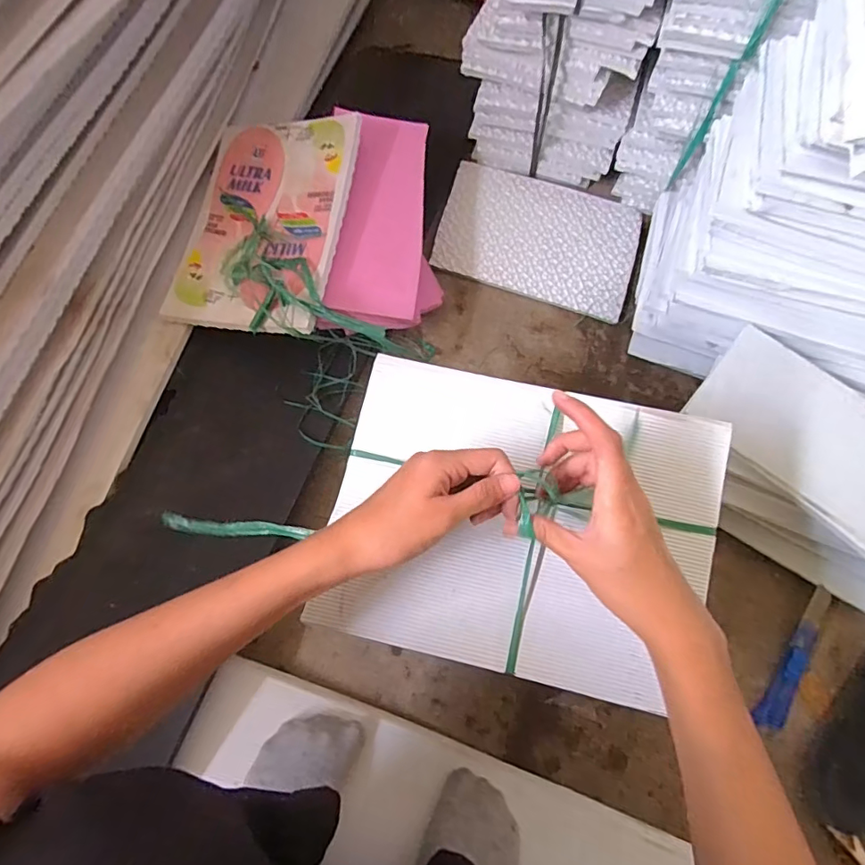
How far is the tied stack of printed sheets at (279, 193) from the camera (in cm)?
59.9
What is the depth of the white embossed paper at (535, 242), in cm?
70.9
